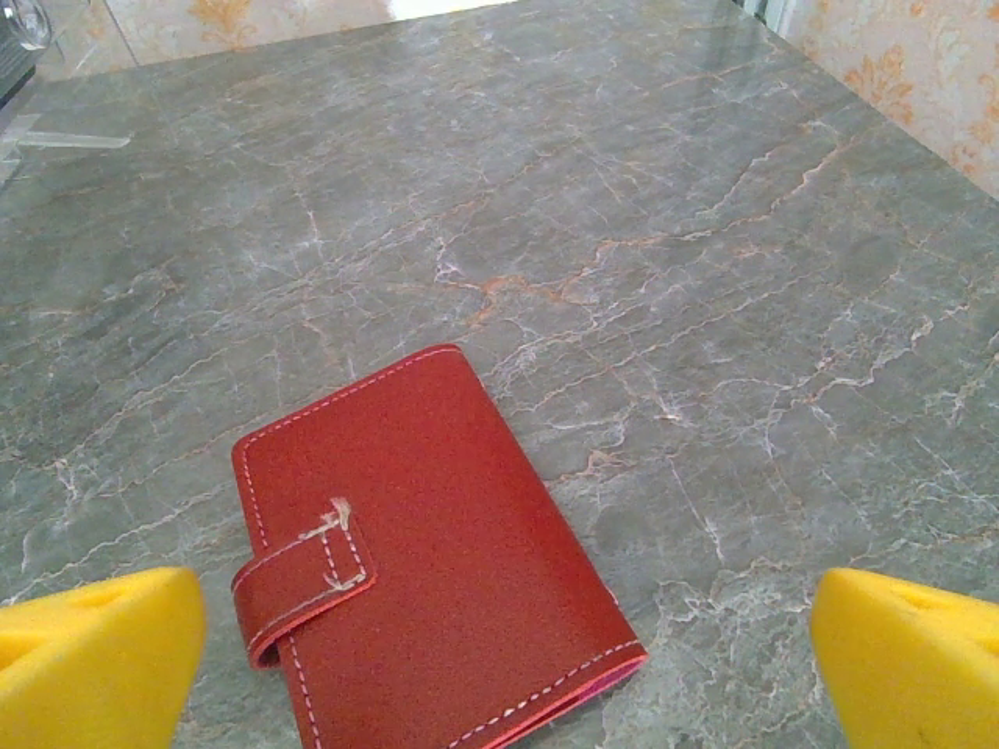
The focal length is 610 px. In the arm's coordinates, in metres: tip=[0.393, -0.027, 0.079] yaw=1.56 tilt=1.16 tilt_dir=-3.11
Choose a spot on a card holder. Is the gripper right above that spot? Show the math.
Card holder: pixel (423, 531)
Where the gripper would land: (525, 676)
Gap right in the image ≈ -0.024 m
Gap up in the image ≈ 0.034 m
Image right, in the arm's axes = (cos(yaw), sin(yaw)) = (cos(1.56), sin(1.56)) = (0.011, 1.000)
Image up, in the arm's axes = (-sin(yaw), cos(yaw)) = (-1.000, 0.011)
Move = gap right · image right + gap up · image up = -0.024 · (0.011, 1.000) + 0.034 · (-1.000, 0.011) = (-0.034, -0.024) m
Goal = tip + move = (0.393, -0.027) + (-0.034, -0.024) = (0.359, -0.051) m
Distance to move = √((-0.034)² + (-0.024)²) = 0.042 m
Lined up (within 0.02 m)? 0.042 ≥ 0.02, so no
